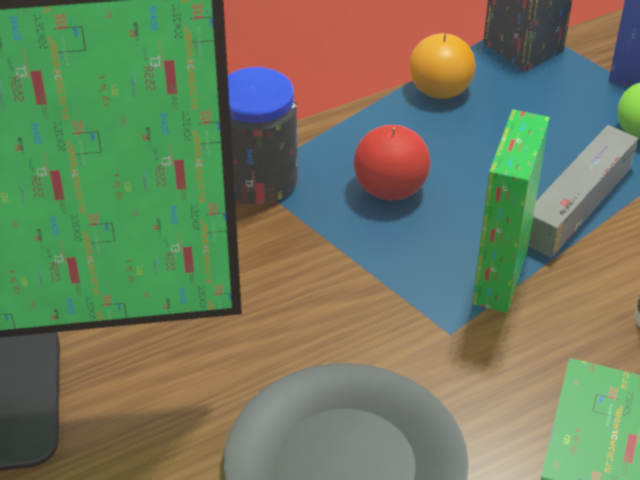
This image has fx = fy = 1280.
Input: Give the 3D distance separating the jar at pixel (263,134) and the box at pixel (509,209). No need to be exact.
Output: approx. 28 cm
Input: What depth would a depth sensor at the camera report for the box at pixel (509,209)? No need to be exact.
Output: approx. 120 cm
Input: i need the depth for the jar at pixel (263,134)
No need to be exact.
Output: approx. 133 cm
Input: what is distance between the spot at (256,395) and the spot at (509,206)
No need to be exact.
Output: approx. 30 cm
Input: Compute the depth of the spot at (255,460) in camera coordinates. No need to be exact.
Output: approx. 115 cm
